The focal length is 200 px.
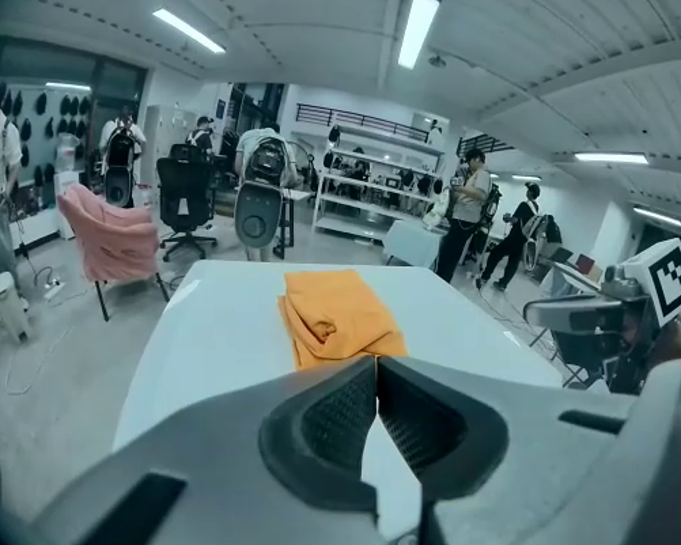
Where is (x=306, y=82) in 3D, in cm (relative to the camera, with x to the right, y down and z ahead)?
(-78.1, -358.2, 299.9)

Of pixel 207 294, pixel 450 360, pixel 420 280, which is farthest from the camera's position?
pixel 420 280

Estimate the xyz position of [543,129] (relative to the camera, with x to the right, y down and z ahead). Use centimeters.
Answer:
(336.7, -241.9, 195.6)

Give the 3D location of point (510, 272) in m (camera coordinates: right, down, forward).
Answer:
(2.662, 0.043, 2.577)

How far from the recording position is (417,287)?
24.33 inches

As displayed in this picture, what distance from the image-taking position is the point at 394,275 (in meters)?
0.673

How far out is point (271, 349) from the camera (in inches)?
12.84

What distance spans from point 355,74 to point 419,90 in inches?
46.06

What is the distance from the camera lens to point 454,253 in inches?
89.46

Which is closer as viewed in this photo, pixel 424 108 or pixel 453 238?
pixel 453 238

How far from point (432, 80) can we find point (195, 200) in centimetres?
361.2

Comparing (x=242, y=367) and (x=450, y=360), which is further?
(x=450, y=360)

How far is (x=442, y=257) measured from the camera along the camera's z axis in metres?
2.361

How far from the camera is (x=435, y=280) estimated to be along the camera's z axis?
27.01 inches

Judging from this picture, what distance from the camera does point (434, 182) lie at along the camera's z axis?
285.7 centimetres

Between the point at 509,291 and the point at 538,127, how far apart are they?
2.941 meters

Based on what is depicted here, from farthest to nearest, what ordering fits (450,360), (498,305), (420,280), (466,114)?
(466,114) → (498,305) → (420,280) → (450,360)

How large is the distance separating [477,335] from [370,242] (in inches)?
126.78

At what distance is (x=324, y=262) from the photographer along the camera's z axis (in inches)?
98.73

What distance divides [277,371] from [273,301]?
183 mm

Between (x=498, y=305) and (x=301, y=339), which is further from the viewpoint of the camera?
(x=498, y=305)

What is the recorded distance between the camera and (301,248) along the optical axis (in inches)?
109.84

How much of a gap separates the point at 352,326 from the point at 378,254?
9.375 feet
